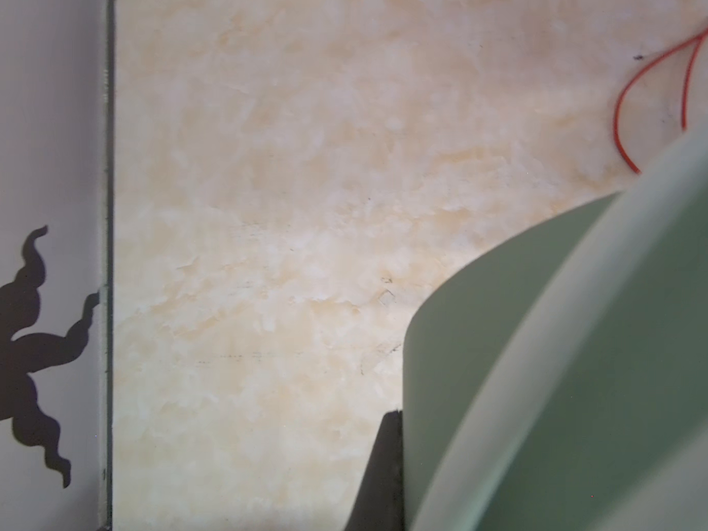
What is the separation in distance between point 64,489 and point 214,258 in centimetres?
28.4

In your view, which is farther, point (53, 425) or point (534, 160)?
point (53, 425)

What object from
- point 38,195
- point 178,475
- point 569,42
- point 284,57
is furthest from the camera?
point 38,195

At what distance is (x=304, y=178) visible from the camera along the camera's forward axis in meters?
0.347

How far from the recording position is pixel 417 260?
315 mm

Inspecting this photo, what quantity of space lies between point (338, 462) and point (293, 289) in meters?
0.154

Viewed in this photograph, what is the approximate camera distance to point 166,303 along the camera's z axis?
0.387 meters

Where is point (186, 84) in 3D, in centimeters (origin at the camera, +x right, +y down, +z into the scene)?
(-17.5, -18.2, 38.5)

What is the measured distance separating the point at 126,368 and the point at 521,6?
513 mm

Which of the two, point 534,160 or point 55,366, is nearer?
point 534,160

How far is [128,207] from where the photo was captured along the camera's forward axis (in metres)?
0.401

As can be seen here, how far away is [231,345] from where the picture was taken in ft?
1.203

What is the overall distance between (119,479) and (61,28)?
0.461 m

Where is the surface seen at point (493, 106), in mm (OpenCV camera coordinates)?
(131, -139, 296)

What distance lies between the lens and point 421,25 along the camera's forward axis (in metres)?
0.315

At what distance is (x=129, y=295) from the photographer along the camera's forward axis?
1.308 ft

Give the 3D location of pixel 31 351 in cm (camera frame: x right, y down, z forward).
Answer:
(-31.6, 7.7, 40.7)

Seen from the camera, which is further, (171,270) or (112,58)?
(112,58)

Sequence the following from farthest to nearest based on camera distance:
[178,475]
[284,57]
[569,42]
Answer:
[178,475], [284,57], [569,42]

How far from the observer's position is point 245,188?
36.5 centimetres

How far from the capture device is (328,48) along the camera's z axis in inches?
13.45

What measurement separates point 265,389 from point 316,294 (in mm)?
97

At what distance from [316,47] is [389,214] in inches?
7.04
